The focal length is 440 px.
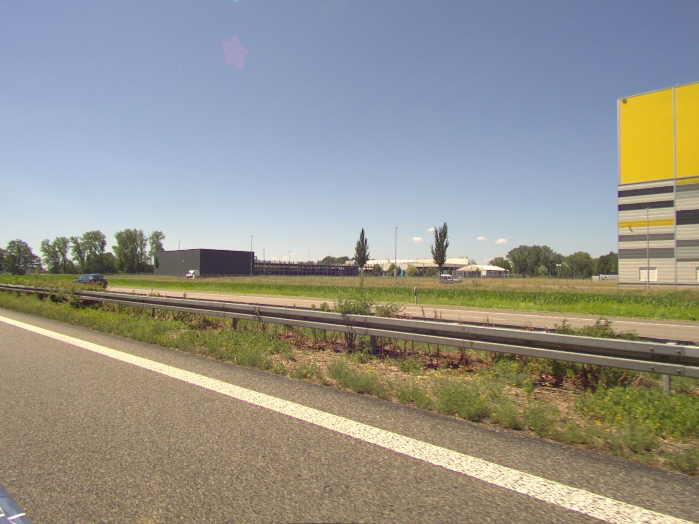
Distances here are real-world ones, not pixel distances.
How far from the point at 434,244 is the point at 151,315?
5738cm

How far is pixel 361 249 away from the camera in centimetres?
7605

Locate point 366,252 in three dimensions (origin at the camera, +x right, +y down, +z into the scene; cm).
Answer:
(289, -163, 7601)

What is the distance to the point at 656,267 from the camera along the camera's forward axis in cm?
6517

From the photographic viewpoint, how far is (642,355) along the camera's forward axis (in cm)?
480

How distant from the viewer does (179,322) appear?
1085 centimetres

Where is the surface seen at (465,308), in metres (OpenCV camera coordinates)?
(6.09, 2.40, 23.31)

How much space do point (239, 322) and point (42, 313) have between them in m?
7.63

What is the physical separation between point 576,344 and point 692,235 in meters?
72.9

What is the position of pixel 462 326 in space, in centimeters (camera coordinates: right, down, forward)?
(153, 85, 600)

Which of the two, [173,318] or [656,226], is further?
[656,226]

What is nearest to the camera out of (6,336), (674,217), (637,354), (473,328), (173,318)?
(637,354)

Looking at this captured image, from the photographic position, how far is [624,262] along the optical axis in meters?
67.5

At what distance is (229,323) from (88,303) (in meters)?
7.61

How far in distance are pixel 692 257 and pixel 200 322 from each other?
7253 cm

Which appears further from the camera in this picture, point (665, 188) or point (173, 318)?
point (665, 188)

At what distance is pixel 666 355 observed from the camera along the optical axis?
4.64m

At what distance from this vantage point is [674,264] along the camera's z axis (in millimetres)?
63813

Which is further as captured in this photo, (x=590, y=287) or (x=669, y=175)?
(x=669, y=175)

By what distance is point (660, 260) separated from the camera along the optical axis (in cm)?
6481

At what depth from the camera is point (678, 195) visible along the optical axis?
6372 cm

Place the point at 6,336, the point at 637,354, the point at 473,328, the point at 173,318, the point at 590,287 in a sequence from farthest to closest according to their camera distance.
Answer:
the point at 590,287 > the point at 173,318 > the point at 6,336 > the point at 473,328 > the point at 637,354

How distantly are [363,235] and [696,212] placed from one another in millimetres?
47356
